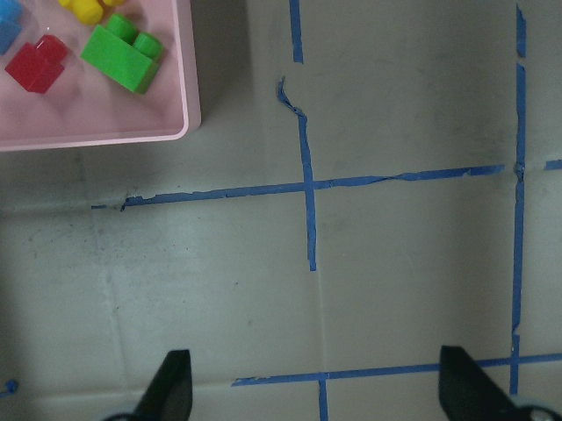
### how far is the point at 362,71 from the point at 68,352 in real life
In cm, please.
My estimate is 48.4 cm.

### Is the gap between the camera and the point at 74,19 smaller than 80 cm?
yes

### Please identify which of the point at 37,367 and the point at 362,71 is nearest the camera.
Looks like the point at 362,71.

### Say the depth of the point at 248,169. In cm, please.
That's 46.1 cm.

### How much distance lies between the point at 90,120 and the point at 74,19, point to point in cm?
10.5 cm or so.

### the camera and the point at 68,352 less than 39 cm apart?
no

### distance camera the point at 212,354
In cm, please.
The camera is 50.4 cm from the point at 212,354.

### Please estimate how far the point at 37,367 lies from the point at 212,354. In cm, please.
22.2 cm or so.

